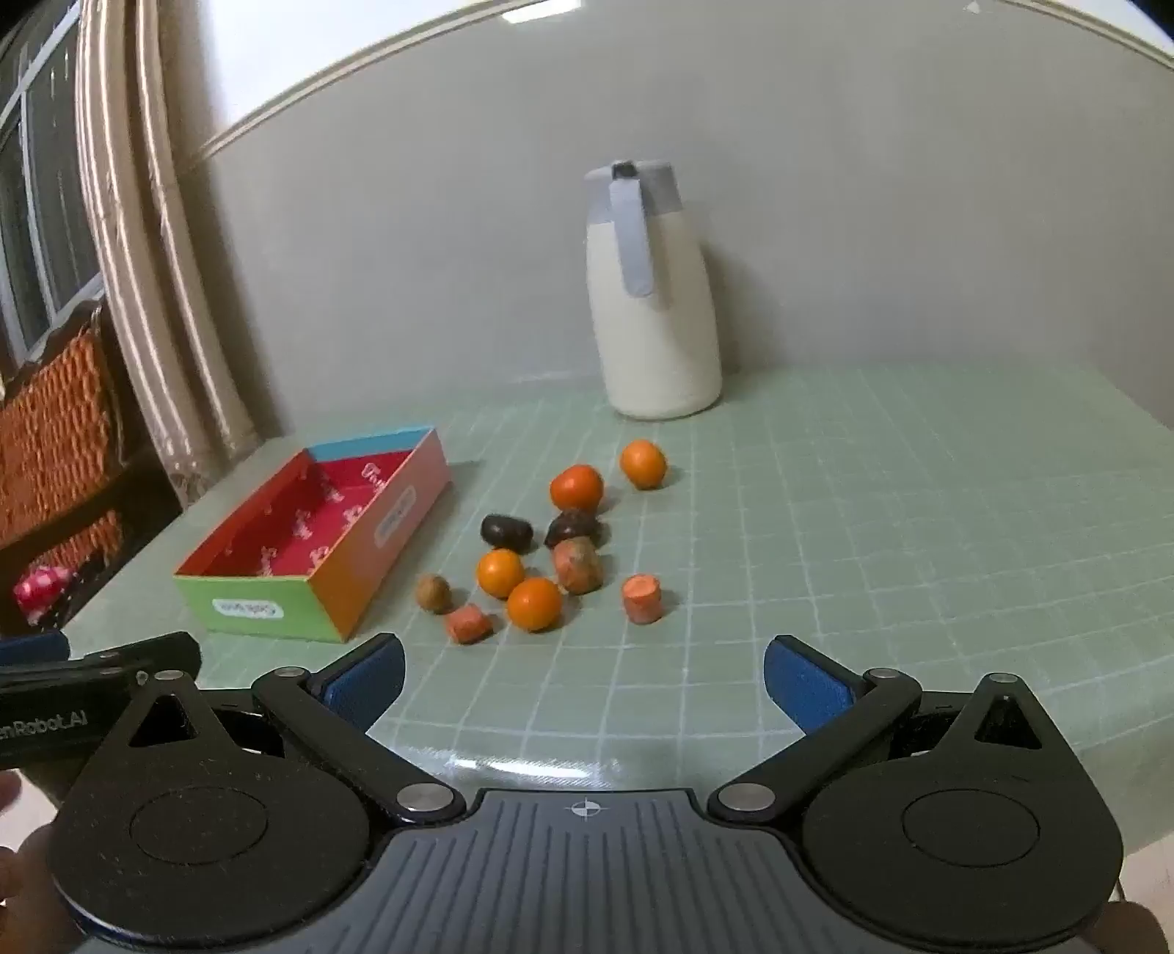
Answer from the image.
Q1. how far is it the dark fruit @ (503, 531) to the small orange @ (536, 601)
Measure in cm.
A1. 8.8 cm.

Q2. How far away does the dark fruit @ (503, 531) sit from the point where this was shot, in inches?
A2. 15.2 in.

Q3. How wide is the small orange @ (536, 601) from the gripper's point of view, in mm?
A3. 33 mm.

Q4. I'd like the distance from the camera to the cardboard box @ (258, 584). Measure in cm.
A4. 32.0 cm.

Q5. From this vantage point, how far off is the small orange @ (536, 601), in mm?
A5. 310 mm.

